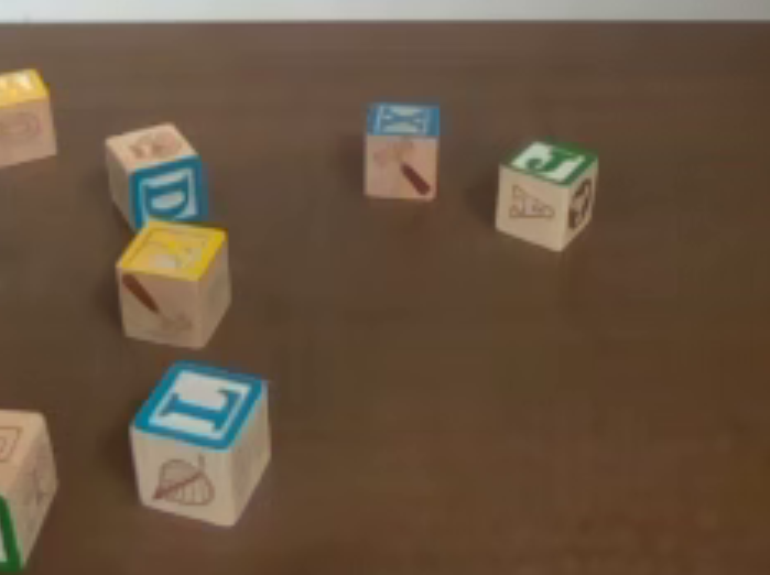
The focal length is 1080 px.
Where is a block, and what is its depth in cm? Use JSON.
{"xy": [199, 431], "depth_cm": 29.8}
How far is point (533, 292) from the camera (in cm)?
40.7
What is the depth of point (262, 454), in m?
0.321
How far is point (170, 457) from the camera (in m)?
0.299
